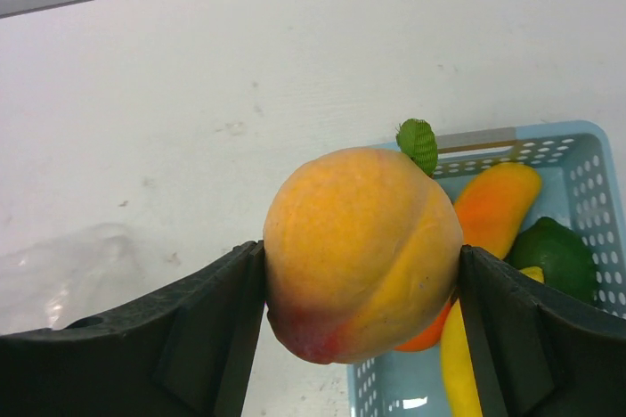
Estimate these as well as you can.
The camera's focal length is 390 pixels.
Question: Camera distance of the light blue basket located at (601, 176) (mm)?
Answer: roughly 295 mm

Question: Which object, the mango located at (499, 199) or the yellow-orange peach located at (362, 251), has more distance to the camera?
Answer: the mango

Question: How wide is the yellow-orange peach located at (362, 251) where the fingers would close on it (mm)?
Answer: roughly 68 mm

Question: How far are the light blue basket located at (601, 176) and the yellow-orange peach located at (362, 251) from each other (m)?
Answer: roughly 0.254 m

